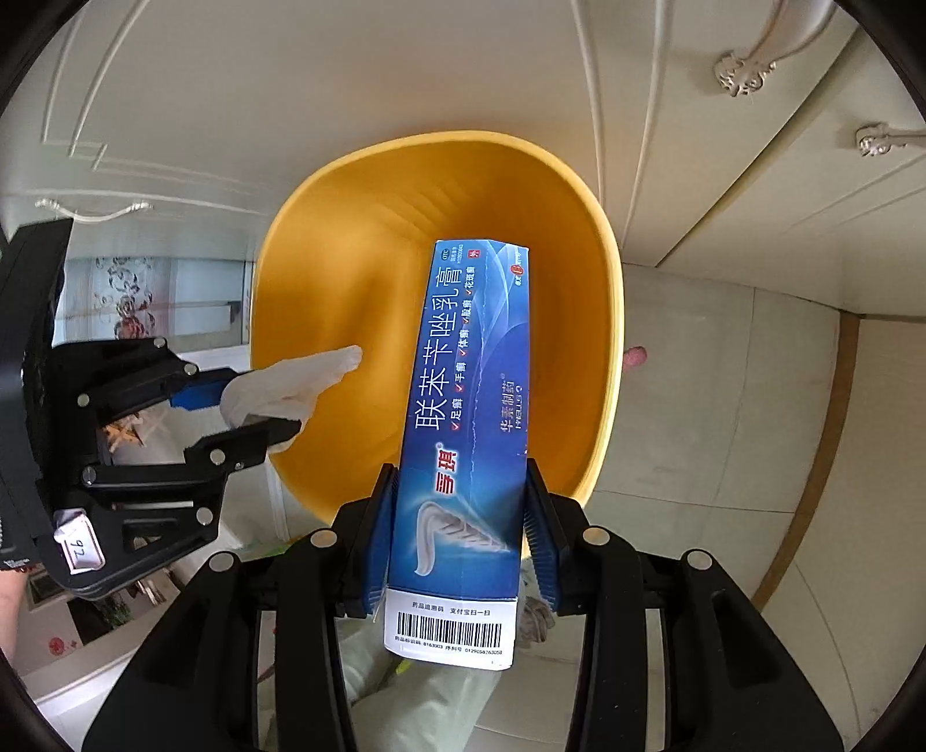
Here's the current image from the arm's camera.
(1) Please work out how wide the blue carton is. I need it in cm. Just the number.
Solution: 3.8
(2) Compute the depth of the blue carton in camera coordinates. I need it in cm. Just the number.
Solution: 10.9
